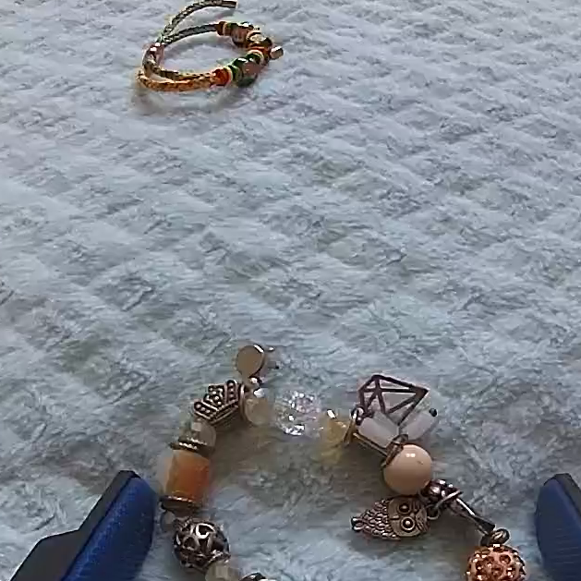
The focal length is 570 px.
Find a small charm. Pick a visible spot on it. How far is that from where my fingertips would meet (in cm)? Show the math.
Where the fingertips would meet: pixel (350, 505), depth ≈ 12.9 cm
Small charm: pixel (400, 516), depth ≈ 10.3 cm
Forward = object depth − fingertip depth = 10.3 − 12.9 = -2.6 cm
Right of the fingertips ≈ 0.9 cm
Down from the fingertips ≈ -0.5 cm
Total distance = √(forward² + right² + down²) = √((-2.6)² + 0.9² + (-0.5)²) = 2.8 cm
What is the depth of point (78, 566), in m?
0.08
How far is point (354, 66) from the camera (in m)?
0.17
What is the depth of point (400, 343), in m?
0.12
